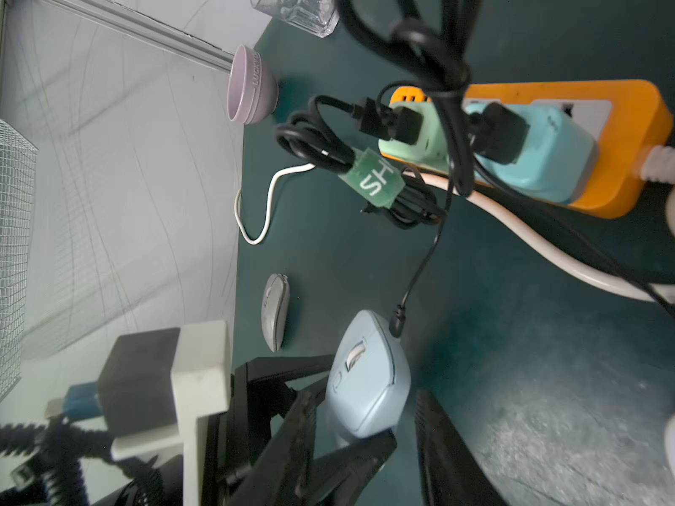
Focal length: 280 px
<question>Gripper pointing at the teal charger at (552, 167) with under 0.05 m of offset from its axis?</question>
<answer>No</answer>
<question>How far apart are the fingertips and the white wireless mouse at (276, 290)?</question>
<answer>33.9 cm</answer>
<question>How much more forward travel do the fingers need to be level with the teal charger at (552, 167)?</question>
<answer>4.1 cm</answer>
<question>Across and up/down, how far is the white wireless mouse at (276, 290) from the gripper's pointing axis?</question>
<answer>12.2 cm to the left; 14.8 cm down</answer>
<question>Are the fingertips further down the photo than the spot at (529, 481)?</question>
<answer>No</answer>
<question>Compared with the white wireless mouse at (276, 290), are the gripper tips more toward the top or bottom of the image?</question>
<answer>Bottom</answer>
